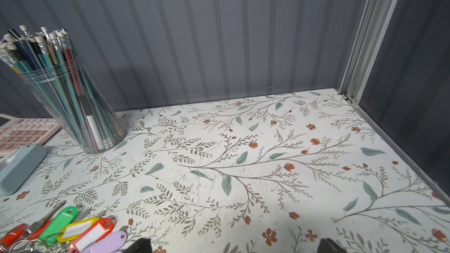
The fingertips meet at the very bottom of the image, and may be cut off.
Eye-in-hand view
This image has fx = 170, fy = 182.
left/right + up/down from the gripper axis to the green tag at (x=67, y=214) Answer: Left: 22.9 cm, then down: 9.5 cm.
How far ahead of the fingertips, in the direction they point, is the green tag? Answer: About 11.5 cm.
